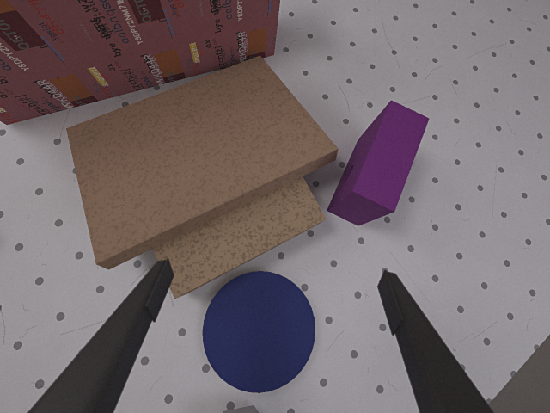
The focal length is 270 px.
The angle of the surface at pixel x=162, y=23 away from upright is 0 degrees.
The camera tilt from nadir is 14 degrees.
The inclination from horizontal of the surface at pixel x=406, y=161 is 0 degrees.
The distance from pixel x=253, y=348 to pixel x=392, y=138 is 18.4 centimeters.
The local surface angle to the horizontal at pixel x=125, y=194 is 16 degrees.
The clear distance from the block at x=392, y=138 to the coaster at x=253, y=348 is 6.8 centimeters.
